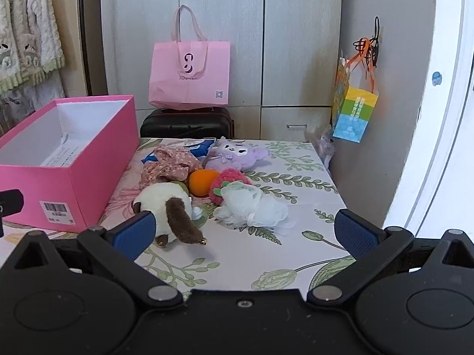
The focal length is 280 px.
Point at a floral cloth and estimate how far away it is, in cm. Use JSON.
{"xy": [169, 165], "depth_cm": 38.6}
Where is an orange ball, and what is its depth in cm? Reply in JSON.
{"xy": [203, 180], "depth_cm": 41.0}
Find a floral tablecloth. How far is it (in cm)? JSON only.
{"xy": [277, 255], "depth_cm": 31.9}
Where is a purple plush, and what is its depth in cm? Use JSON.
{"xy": [236, 154], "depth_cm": 47.4}
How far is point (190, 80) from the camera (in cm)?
103.4
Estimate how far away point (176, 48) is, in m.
1.03
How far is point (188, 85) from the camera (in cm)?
103.5
